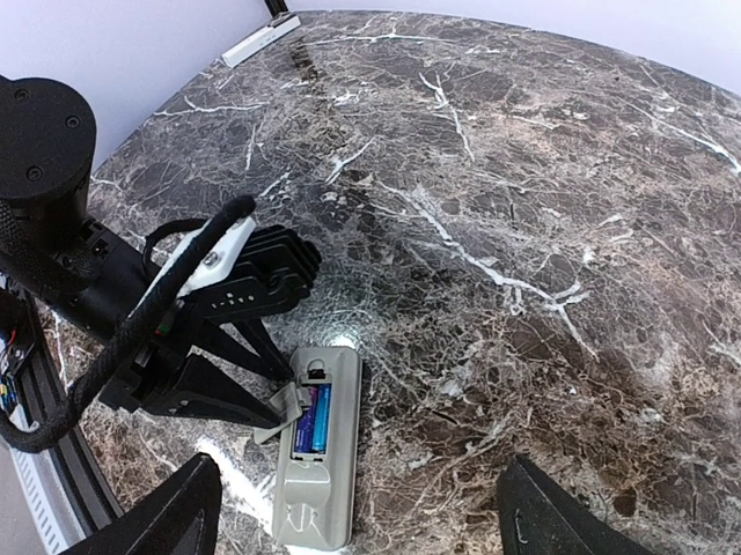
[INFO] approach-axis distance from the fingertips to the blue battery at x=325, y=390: 12.4 centimeters
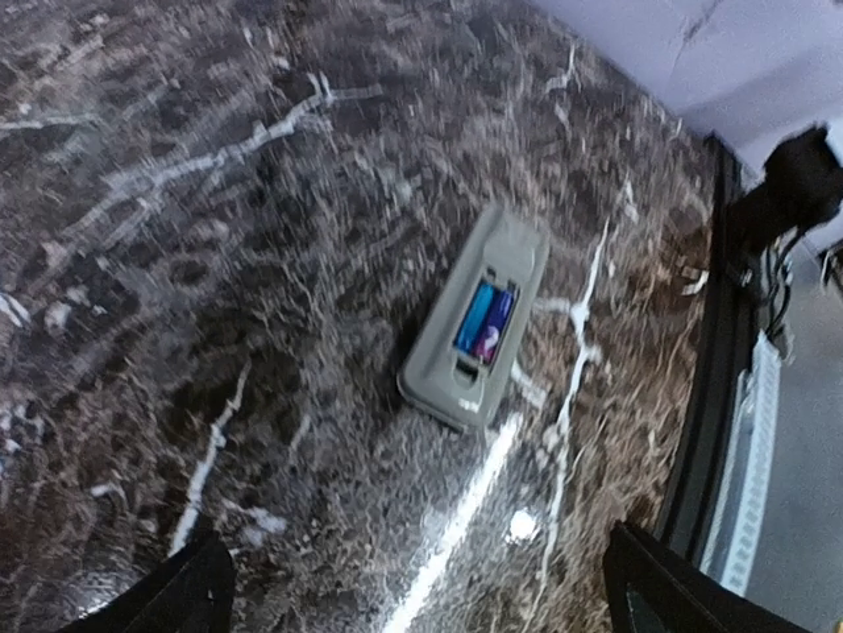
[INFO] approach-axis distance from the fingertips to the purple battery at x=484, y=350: 12.6 centimeters
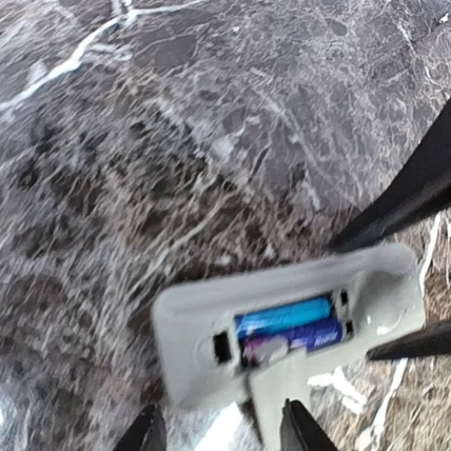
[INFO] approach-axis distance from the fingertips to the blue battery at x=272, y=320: 4.3 centimeters
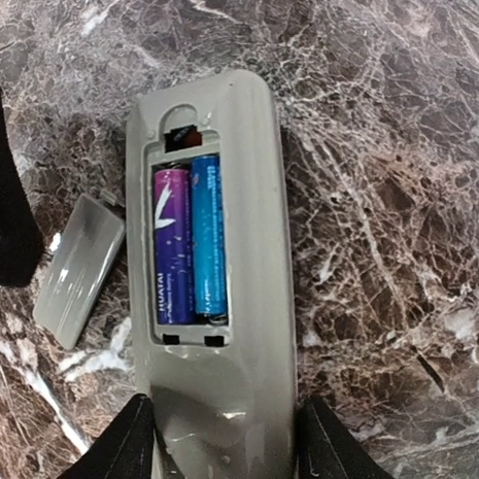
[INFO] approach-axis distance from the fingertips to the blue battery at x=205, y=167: 3.0 centimeters
